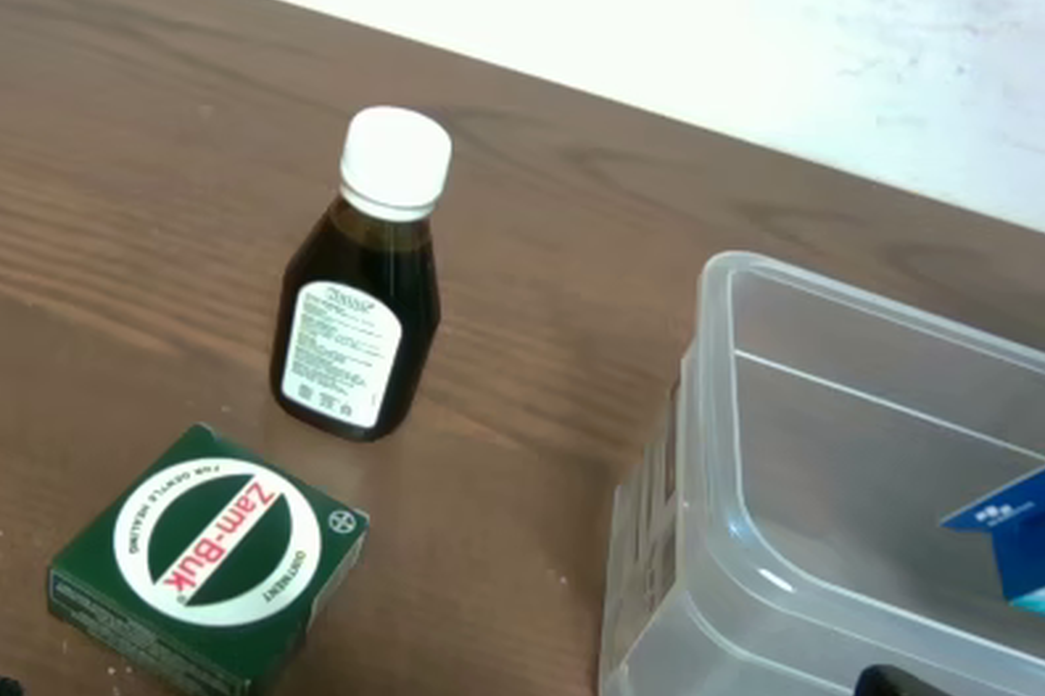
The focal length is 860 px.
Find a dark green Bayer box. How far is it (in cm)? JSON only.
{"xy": [196, 578], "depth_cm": 22.9}
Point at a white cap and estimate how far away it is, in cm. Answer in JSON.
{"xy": [397, 151], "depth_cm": 24.2}
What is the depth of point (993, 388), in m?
0.262
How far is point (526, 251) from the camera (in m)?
0.422
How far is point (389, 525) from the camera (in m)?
0.288
